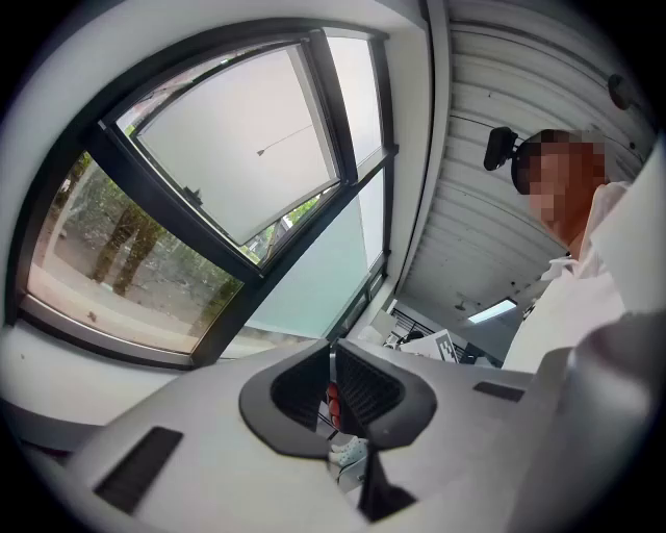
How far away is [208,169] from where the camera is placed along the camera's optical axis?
0.554 metres

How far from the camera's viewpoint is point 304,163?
802 mm

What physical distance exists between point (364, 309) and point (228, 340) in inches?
112.86

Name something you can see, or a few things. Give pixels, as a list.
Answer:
- thin pull cord [282,138]

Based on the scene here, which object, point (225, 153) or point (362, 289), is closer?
point (225, 153)

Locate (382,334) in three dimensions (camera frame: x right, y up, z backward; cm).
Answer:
(100.6, -138.1, -287.2)

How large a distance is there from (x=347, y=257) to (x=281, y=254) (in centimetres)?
95.1

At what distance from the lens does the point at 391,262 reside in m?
2.937

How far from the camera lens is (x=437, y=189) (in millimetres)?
1514

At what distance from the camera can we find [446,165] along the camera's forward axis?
1218 millimetres

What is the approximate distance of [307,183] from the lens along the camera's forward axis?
90.7 centimetres

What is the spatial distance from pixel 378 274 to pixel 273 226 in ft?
7.202

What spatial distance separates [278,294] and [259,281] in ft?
1.059

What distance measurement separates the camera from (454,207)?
152.9 cm

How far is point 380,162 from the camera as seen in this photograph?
105.2 centimetres

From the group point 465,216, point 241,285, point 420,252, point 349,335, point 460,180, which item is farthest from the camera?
point 349,335

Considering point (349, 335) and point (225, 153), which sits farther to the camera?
point (349, 335)

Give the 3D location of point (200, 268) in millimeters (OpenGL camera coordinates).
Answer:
(-647, -16, -645)
